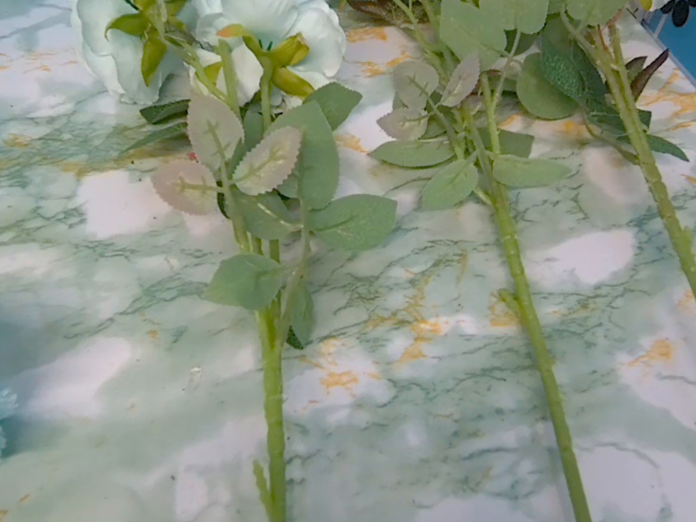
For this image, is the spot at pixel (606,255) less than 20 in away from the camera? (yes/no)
yes

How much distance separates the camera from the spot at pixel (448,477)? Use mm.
183 mm

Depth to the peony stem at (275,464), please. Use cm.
16.8 cm

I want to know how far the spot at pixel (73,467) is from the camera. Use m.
0.180 m

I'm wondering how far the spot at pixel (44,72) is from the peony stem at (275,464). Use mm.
268 mm

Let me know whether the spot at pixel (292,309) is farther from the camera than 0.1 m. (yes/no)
yes

